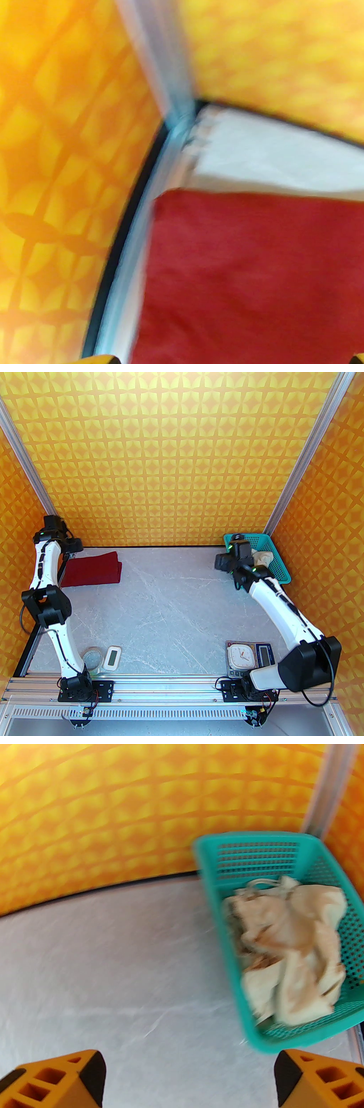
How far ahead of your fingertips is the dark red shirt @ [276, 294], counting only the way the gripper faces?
about 147 mm
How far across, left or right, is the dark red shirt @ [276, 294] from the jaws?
58 mm right
